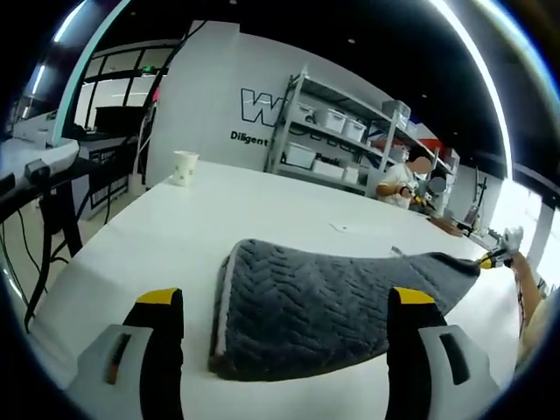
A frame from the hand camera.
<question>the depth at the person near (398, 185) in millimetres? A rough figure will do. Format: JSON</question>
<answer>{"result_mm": 1369}</answer>
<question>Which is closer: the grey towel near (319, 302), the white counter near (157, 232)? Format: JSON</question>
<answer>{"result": "grey towel"}</answer>
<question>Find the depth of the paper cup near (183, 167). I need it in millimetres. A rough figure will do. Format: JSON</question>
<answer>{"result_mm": 412}</answer>
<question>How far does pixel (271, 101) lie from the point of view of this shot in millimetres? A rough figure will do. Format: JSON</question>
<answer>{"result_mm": 2297}</answer>
